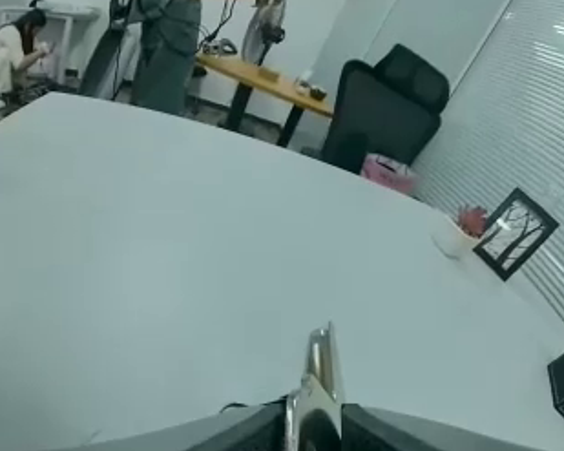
Query: Pixel x=221, y=356 is less than 300 mm from camera, true? True or false?
Result: True
Query: depth of pixel x=135, y=141
Result: 283 mm
Query: Tell me which of pixel x=351, y=108 and pixel x=159, y=225 sits nearer to the lens.
Result: Pixel x=159, y=225
Query: What is the depth value of pixel x=83, y=139?
Result: 247 mm
Query: depth of pixel x=336, y=26
Result: 2633 mm
Query: Pixel x=159, y=225 is how far from pixel x=135, y=141?
Result: 149 mm
Query: how far is it pixel x=83, y=139 to pixel x=524, y=170
Result: 1163 mm
